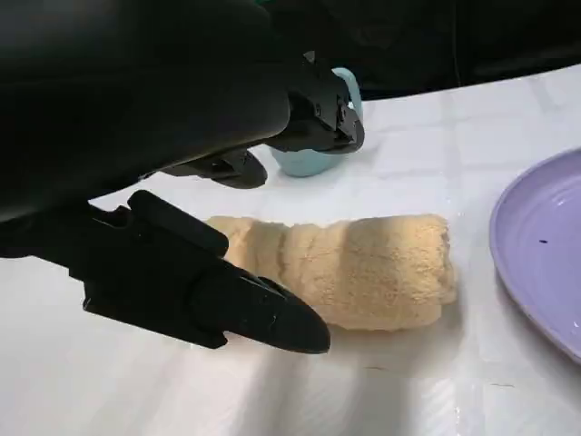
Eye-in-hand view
How much more distant than the spot at pixel [364, 317] is the spot at pixel [534, 81]? Tell me briefly. -> Roughly 19.8 cm.
Relative to the plate located at [545, 253], how far back does the spot at pixel [33, 324] sit? Answer in a sentence. -> I'd say 12.1 cm.
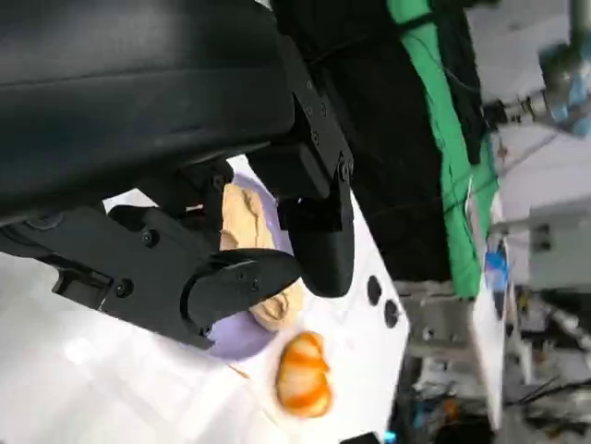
How much more distant than the towel located at [243, 211] is the spot at pixel [483, 214]? Tell me briefly. -> Roughly 75.5 cm.
Relative to the spot at pixel [355, 344], how far back does the spot at pixel [485, 197] sit? Answer in a sentence. -> I'd say 62.8 cm.
